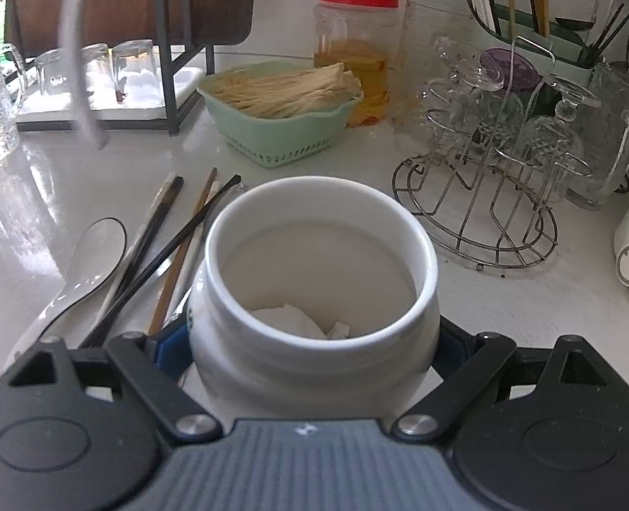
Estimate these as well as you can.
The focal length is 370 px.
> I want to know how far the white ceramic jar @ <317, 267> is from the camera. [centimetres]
12.7 centimetres
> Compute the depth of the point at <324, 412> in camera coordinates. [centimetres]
8.4 centimetres
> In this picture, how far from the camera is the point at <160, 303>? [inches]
8.9 inches
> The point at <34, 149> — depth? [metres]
0.346 metres
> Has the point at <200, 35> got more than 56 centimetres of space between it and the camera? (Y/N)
N
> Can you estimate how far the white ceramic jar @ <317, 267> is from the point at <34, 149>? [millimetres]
421 millimetres
